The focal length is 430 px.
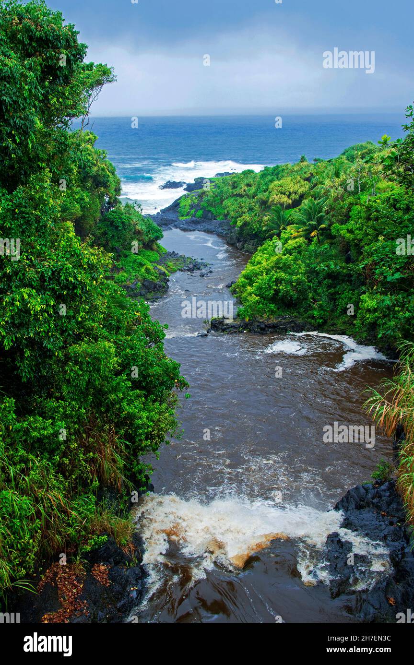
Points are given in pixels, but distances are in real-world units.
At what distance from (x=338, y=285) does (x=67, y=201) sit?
59.7 feet

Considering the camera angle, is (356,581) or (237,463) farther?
(237,463)

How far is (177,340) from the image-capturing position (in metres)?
27.8

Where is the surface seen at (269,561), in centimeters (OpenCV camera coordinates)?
(166, 605, 1140)

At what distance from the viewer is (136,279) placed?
3716 centimetres

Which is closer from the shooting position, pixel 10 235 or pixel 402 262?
pixel 10 235

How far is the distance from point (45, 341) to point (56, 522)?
4.09 m

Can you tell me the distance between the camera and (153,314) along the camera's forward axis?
106 feet

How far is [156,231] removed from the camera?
4391 cm

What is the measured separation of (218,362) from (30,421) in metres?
15.4

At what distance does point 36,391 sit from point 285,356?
16.6 metres

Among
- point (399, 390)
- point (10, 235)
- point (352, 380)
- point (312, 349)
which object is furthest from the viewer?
point (312, 349)

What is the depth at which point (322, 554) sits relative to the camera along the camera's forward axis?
11.5 metres

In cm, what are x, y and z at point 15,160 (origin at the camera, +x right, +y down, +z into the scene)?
(-446, -402, 1005)

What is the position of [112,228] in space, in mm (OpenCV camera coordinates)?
(-8174, -8941, 37127)

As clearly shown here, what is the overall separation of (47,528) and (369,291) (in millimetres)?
19410

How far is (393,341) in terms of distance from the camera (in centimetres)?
2221

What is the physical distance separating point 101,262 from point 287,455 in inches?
381

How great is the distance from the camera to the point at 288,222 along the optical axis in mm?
40901

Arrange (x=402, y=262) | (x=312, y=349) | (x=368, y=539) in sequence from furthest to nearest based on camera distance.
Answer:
(x=312, y=349)
(x=402, y=262)
(x=368, y=539)

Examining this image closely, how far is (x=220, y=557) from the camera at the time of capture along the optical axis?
455 inches

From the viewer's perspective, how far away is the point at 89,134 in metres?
35.2

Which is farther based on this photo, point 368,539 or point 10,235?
point 368,539
